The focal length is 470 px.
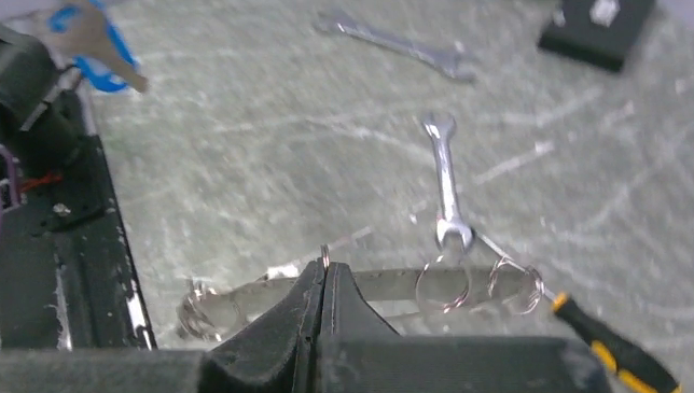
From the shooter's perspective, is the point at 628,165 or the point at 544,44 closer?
the point at 628,165

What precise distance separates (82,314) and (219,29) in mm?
402

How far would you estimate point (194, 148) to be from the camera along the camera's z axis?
51.5 centimetres

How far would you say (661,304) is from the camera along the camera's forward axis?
1.273ft

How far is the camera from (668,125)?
499 millimetres

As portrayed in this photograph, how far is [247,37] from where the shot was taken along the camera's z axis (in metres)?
0.619

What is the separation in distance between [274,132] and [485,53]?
0.910ft

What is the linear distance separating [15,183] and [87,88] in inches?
6.18

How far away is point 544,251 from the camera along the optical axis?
422mm

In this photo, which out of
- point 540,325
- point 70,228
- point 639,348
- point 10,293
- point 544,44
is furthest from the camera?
point 544,44

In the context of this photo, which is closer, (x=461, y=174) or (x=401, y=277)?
(x=401, y=277)

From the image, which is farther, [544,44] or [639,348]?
[544,44]

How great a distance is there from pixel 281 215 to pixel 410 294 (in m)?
0.146

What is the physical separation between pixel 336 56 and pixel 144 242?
12.45 inches

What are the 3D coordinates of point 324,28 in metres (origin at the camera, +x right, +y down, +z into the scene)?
(-0.029, -0.219, 0.619)

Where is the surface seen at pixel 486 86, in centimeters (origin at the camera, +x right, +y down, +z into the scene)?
(16.1, -12.6, 54.4)

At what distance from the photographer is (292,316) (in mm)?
96

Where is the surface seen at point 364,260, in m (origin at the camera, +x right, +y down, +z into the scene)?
(0.016, 0.058, 0.426)

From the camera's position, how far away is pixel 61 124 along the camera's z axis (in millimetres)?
475

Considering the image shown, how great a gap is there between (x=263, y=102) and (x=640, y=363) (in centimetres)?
44.4

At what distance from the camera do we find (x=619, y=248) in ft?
1.378

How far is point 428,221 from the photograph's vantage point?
446mm

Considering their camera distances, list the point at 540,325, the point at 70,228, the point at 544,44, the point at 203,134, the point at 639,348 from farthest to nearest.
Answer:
1. the point at 544,44
2. the point at 203,134
3. the point at 70,228
4. the point at 540,325
5. the point at 639,348
